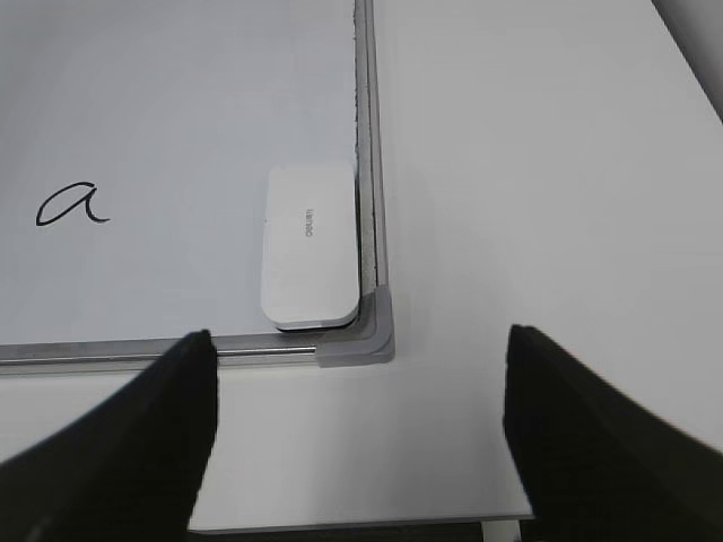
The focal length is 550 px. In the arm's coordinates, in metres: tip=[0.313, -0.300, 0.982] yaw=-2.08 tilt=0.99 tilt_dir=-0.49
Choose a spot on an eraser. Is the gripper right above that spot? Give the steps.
Eraser: pixel (307, 242)
Going straight down, the gripper lands at: (368, 505)
Gap right in the picture ≈ -0.035 m
Gap up in the picture ≈ 0.153 m
Picture right, in the arm's axes = (cos(yaw), sin(yaw)) = (cos(-2.08), sin(-2.08)) = (-0.487, -0.873)
Picture up, in the arm's axes = (-sin(yaw), cos(yaw)) = (0.873, -0.487)
Move = gap right × picture right + gap up × picture up = -0.035 × (-0.487, -0.873) + 0.153 × (0.873, -0.487) = (0.151, -0.044) m
New position = tip + move = (0.313, -0.300) + (0.151, -0.044) = (0.464, -0.344) m
Distance to move = √(0.151² + (-0.044)²) = 0.157 m
Lined up (within 0.02 m)? 0.157 ≥ 0.02, so no
